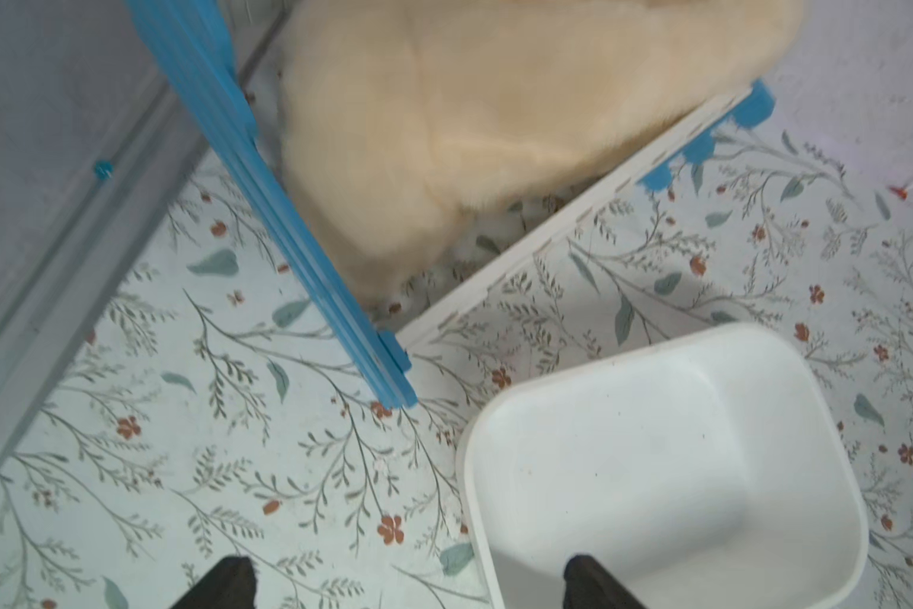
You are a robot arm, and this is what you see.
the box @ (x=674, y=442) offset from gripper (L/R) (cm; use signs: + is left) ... -19.3
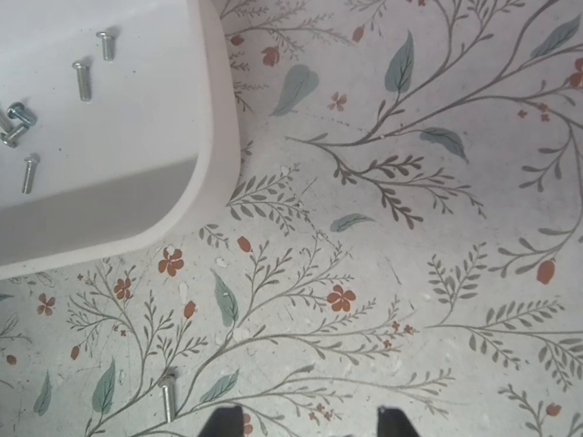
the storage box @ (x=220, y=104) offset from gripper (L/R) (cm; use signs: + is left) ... 4.3
